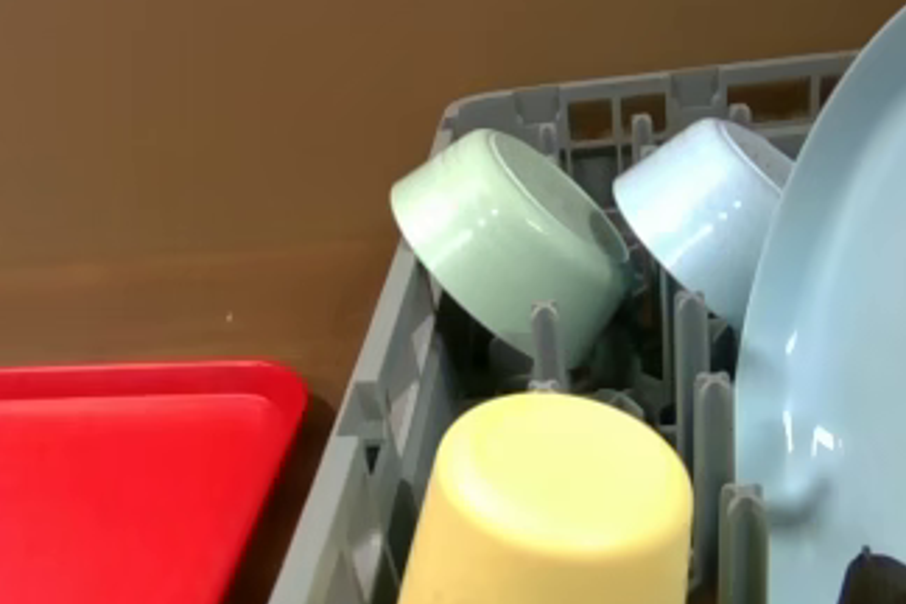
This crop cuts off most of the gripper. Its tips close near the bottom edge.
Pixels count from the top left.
How far apart sideways are the gripper tips and the cup at column 541, row 577, and in what direction (cm)? Round it.
3cm right.
How far is it, along the gripper's heading, from the fingertips to the cup at column 541, row 577 (cm)? Round it.
6cm.
